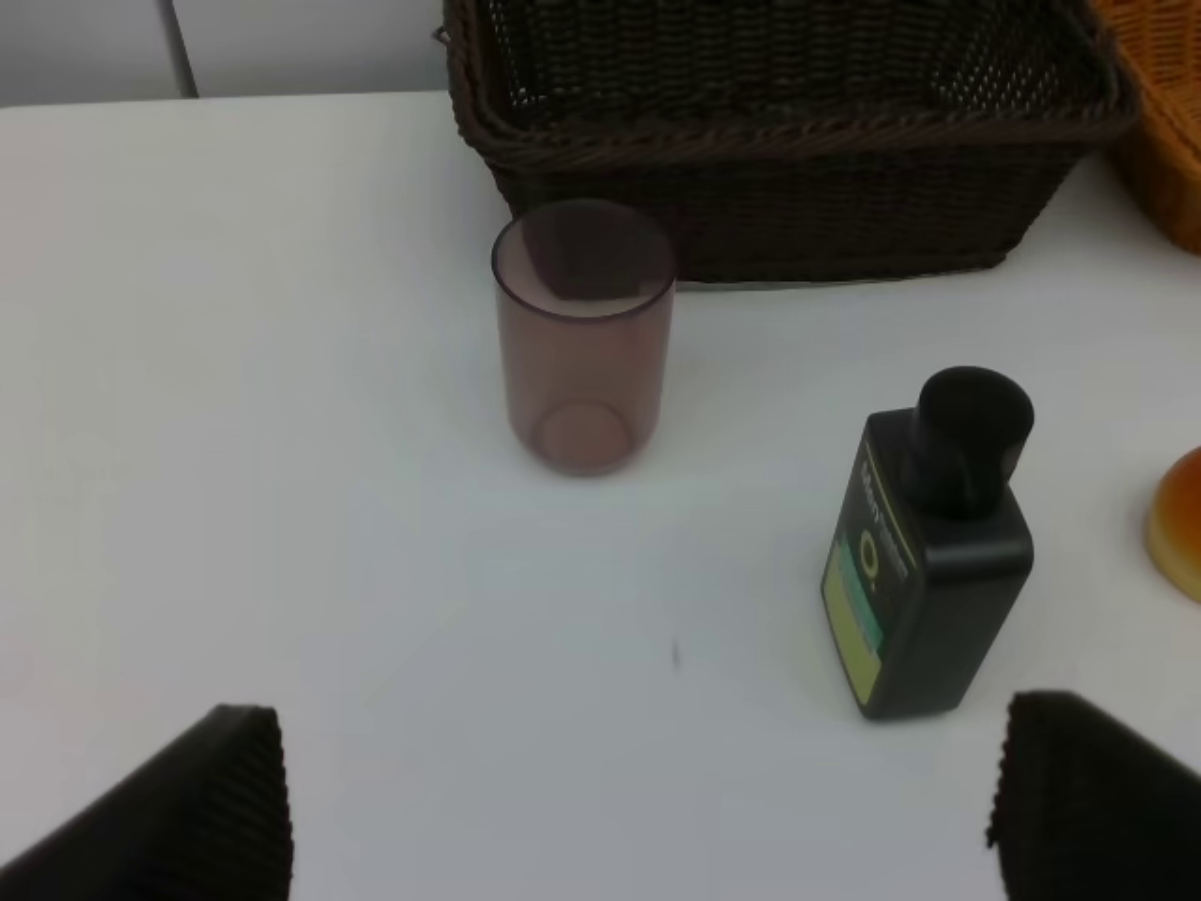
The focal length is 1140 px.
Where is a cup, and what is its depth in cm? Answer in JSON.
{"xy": [584, 336], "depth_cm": 40.3}
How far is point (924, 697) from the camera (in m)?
0.394
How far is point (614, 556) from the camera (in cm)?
44.9
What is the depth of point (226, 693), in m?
0.405
